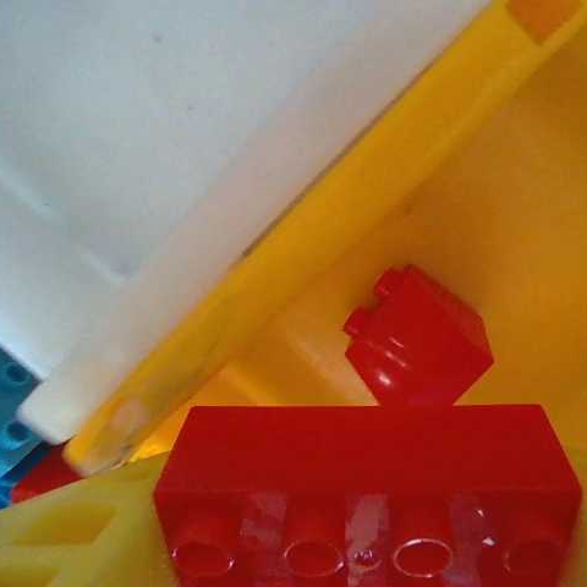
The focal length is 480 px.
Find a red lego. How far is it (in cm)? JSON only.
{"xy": [53, 473], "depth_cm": 16.7}
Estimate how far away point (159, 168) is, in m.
0.145
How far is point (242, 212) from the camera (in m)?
0.070
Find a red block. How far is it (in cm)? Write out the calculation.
Location: (446, 495)
Opposite edges: (154, 496), (580, 496)
Size in the image = 580 − 154 = 426 px
Actual size ≈ 6.1 cm
Distance from the camera = focal length × actual size ÷ size in the image = 480 × 6.1 ÷ 426 = 6.9 cm
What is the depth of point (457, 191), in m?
0.141
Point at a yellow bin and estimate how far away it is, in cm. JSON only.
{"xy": [561, 170], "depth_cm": 13.7}
